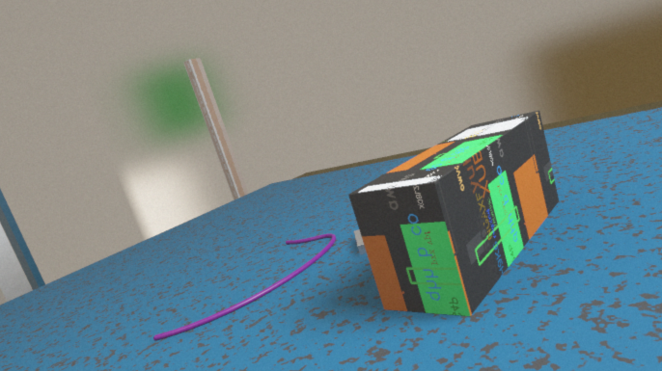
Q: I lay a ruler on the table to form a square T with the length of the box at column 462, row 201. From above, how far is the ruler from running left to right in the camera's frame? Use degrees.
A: 43
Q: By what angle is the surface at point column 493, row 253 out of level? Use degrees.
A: 90
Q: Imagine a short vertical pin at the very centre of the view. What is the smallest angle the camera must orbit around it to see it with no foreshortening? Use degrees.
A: 9
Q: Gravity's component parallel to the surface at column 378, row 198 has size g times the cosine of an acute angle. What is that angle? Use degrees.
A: 0
